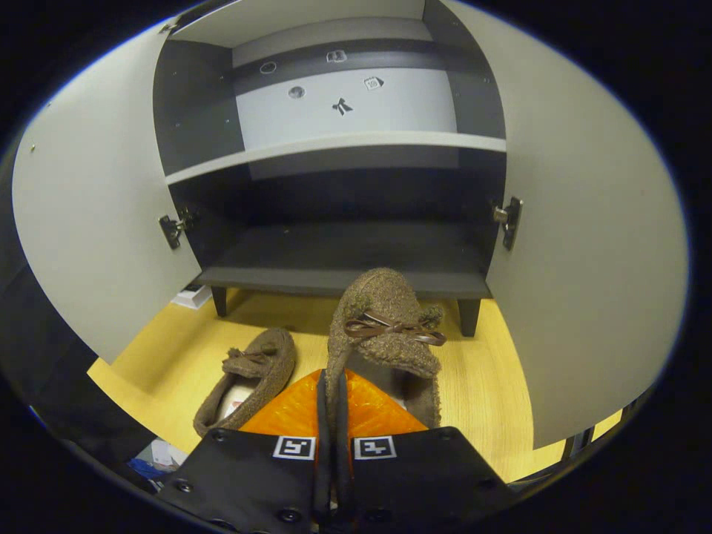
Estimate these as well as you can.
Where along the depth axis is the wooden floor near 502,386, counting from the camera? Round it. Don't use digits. twenty-four centimetres
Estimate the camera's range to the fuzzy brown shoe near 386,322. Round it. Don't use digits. fifteen centimetres
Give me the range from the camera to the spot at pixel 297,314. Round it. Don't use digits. forty-two centimetres
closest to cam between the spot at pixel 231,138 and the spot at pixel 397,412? the spot at pixel 397,412
